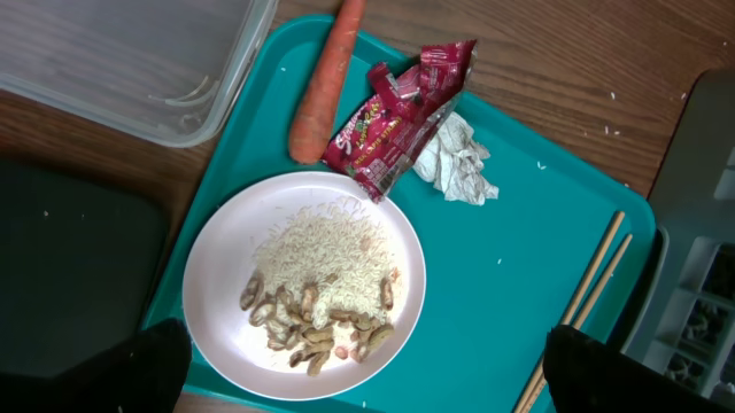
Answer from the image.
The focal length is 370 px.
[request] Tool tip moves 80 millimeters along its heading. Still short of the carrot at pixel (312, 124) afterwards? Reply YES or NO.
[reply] YES
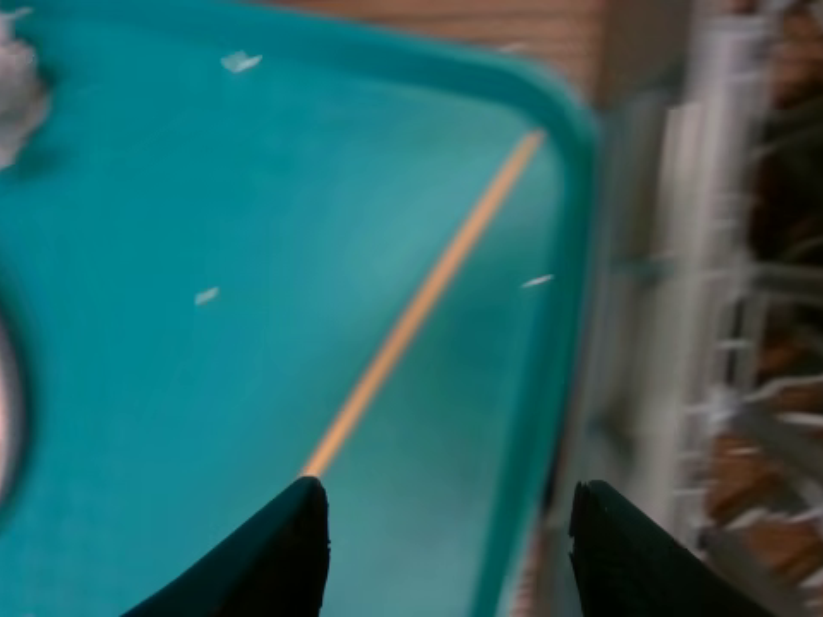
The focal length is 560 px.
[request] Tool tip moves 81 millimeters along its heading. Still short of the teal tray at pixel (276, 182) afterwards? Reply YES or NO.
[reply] YES
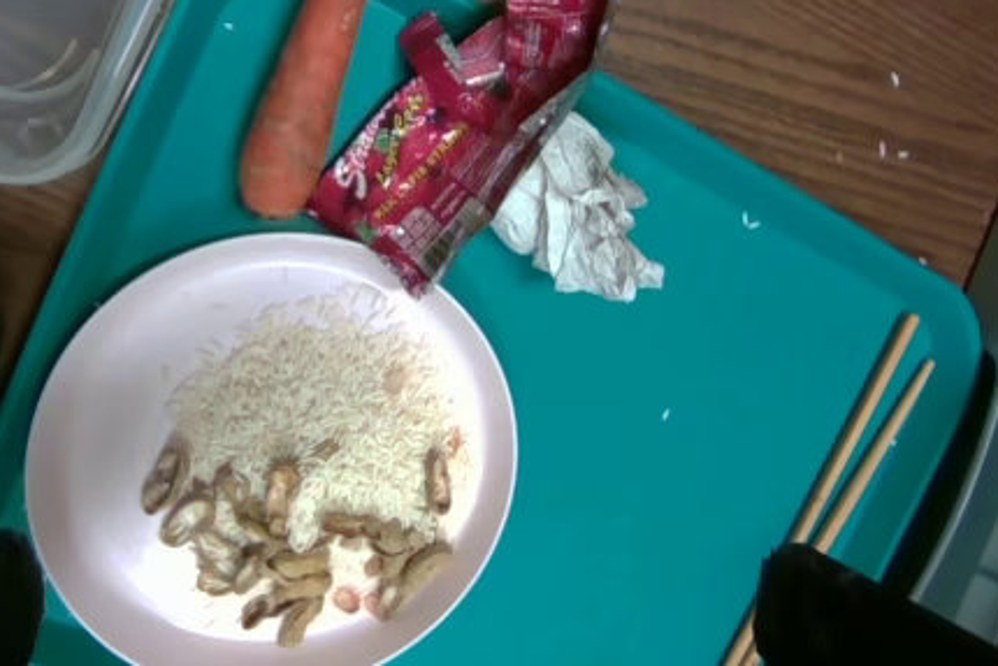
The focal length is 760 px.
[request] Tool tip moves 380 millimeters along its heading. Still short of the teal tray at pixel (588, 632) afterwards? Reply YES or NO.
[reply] NO
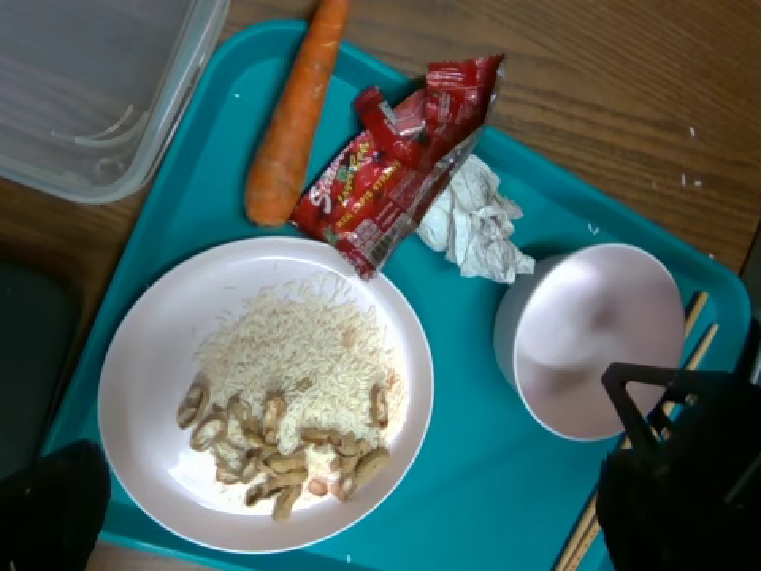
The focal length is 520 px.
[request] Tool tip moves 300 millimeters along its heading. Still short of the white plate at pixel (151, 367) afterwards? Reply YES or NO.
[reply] NO
